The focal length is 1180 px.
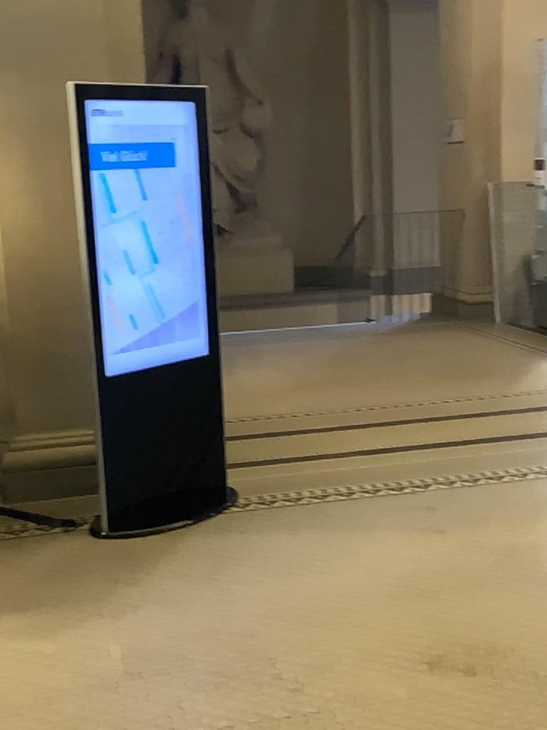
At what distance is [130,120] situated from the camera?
4.84 metres

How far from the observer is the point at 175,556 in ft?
14.9

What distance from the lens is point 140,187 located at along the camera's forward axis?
16.1 ft

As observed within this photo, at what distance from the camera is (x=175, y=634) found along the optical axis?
3.81 m

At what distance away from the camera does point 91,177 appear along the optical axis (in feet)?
15.2

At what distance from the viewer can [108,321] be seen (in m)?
4.78

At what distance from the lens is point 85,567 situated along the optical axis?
4.46 meters

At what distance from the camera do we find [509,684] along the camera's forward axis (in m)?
3.33
